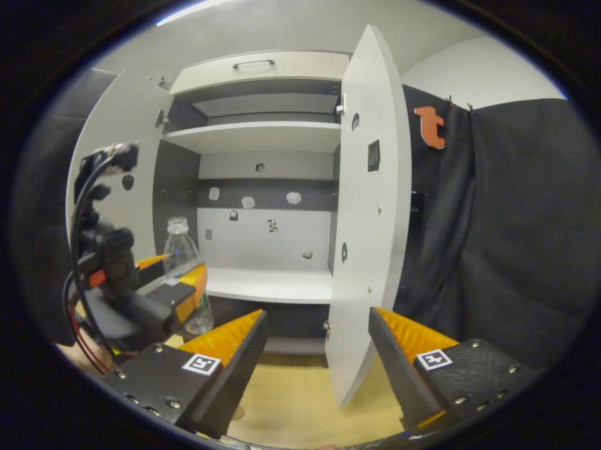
Prompt: Depth to point <315, 120>, please. Tell me briefly.
Response: Point <315, 120> is at a depth of 602 millimetres.

Prompt: Depth difference? point <171, 160> vs. point <347, 353>. Use a full sentence.
Response: The depth gap between point <347, 353> and the farther point <171, 160> is 187 millimetres.

Prompt: For this image, determine the depth of point <211, 361>. Tell me briefly.
Response: Along the camera's viewing axis, point <211, 361> is 66 millimetres out.

Prompt: Need depth of point <268, 258> from the camera. Tell me briefly.
Response: The camera depth at point <268, 258> is 685 millimetres.

